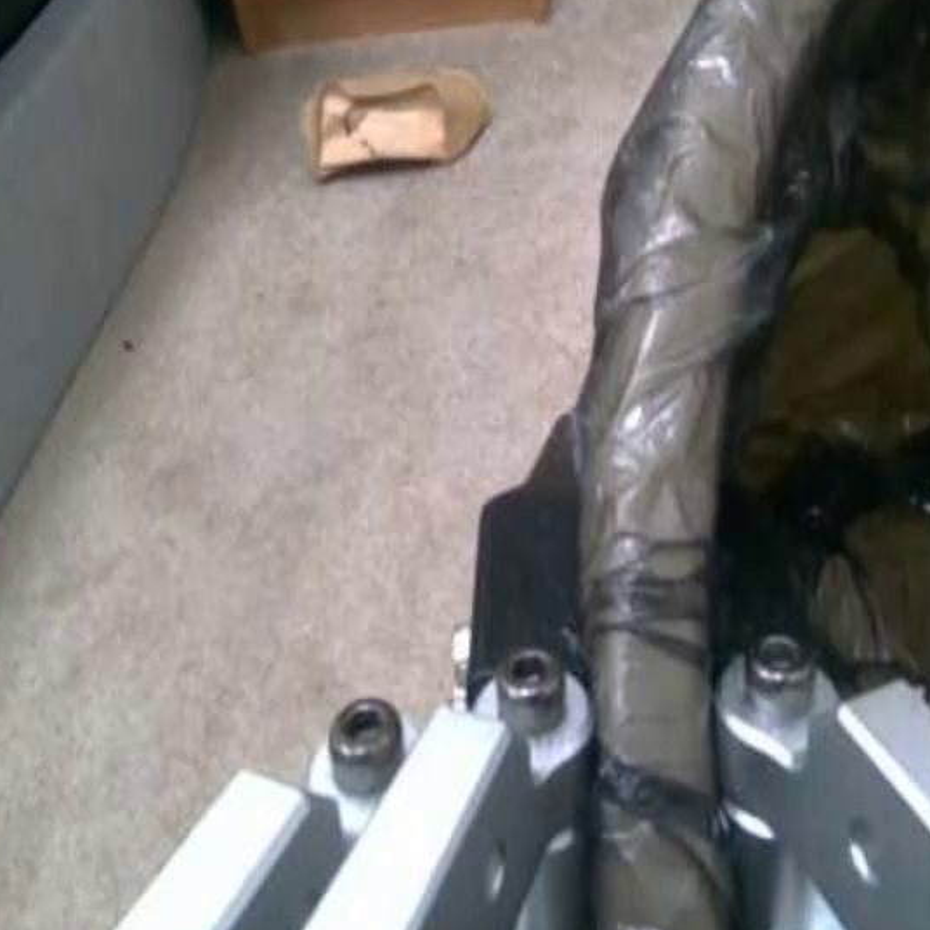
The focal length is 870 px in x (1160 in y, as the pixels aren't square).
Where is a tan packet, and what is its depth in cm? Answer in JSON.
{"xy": [394, 125], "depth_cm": 93.5}
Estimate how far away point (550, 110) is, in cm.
98.5
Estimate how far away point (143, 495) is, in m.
0.701
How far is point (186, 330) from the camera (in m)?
0.821
